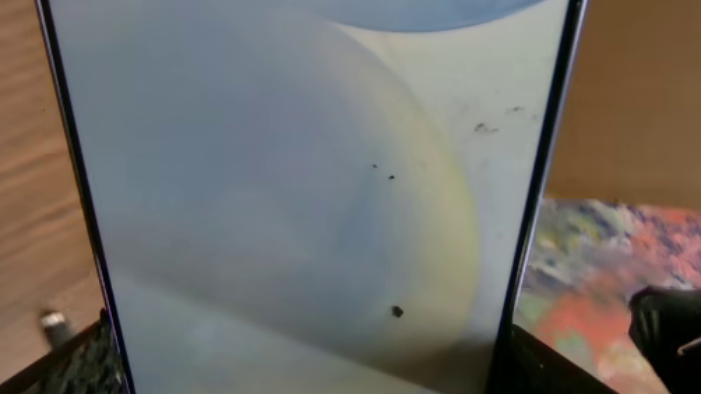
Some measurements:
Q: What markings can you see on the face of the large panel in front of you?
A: A few small dark specks
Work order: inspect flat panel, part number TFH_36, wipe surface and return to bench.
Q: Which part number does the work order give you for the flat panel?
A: TFH_36
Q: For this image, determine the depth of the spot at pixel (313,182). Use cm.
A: 7.3 cm
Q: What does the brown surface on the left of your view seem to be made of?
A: Wood
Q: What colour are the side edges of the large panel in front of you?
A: The side edges look black.
